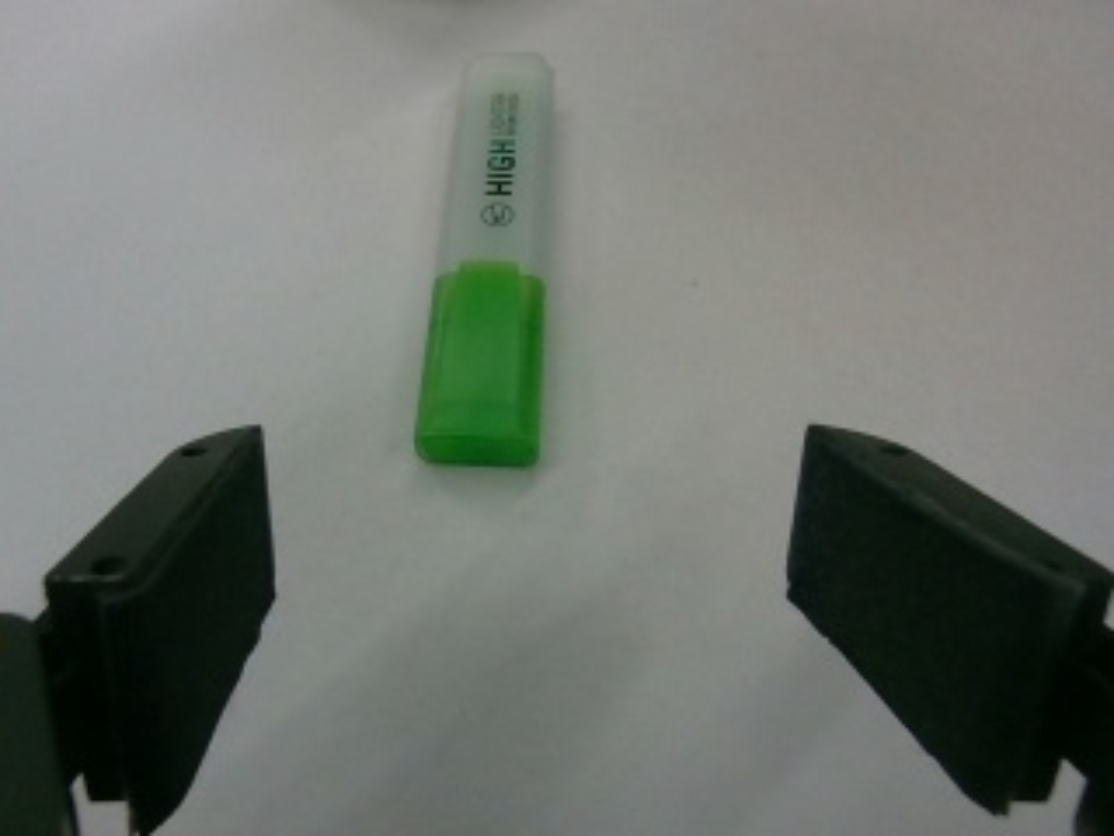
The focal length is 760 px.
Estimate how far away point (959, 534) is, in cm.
7.1
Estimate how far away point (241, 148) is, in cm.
21.5
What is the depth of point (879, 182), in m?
0.20
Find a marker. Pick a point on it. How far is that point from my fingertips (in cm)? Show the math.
Where the fingertips would meet: pixel (534, 468), depth ≈ 11.4 cm
Marker: pixel (489, 262), depth ≈ 17.0 cm
Forward = object depth − fingertip depth = 17.0 − 11.4 = 5.6 cm
Right of the fingertips ≈ -0.5 cm
Down from the fingertips ≈ -4.2 cm
Total distance = √(forward² + right² + down²) = √(5.6² + (-0.5)² + (-4.2)²) = 7.0 cm
